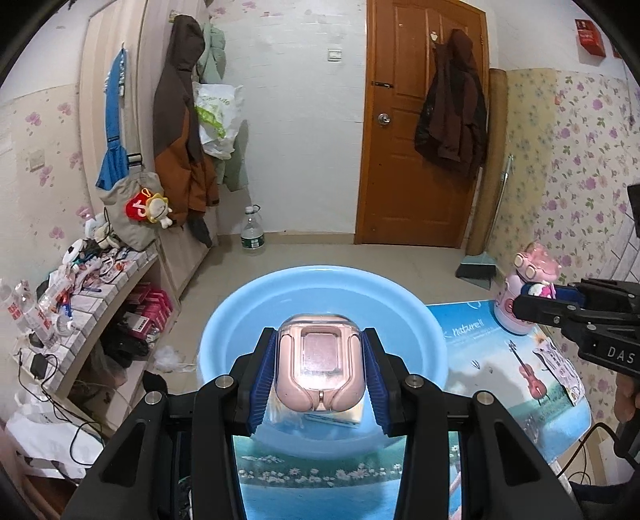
How much further from the camera does point [503, 176] appear to be than point [304, 477]?
1) 971 mm
2) 1600 mm
1)

Is point [255, 141] out past 580 mm from the camera?
1) No
2) Yes
2)

Which is closer: point [221, 233], point [429, 283]?
1) point [221, 233]
2) point [429, 283]
2)

Which one is more in the foreground, point [352, 471] or point [457, 85]?
1) point [352, 471]
2) point [457, 85]
1)

